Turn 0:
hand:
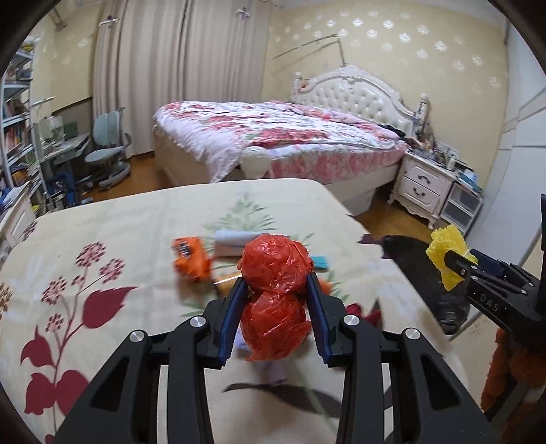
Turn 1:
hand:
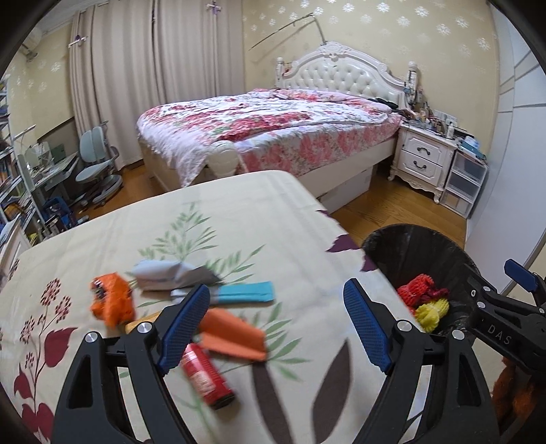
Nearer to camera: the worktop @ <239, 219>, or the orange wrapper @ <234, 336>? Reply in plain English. That's the orange wrapper.
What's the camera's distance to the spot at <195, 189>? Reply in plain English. Its depth is about 13.7 in.
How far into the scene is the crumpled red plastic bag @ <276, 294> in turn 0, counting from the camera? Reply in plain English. Around 4.1 in.
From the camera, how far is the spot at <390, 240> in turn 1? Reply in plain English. Roughly 14.3 in from the viewpoint.
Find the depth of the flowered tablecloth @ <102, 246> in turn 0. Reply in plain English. Its depth is about 9.3 in.
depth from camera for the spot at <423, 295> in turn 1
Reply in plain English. The camera is 11.6 in from the spot at <423, 295> in turn 1.
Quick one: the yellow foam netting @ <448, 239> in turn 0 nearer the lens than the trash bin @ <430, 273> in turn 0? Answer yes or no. yes
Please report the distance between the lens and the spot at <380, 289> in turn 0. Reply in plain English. Roughly 9.3 in from the viewpoint.
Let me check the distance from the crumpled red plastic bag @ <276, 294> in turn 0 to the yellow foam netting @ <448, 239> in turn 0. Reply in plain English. I'd say 7.7 in.
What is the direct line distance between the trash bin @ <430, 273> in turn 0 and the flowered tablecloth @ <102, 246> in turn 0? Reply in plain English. About 27.0 in, straight-line.
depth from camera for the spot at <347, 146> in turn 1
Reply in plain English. Roughly 39.2 in from the viewpoint.
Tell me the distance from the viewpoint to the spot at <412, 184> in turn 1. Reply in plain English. Somewhere near 60.7 in.
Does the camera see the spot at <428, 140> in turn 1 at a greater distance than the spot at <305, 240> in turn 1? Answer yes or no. yes
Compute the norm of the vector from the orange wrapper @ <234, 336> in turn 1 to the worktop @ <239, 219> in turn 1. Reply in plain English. My estimate is 6.5 in.
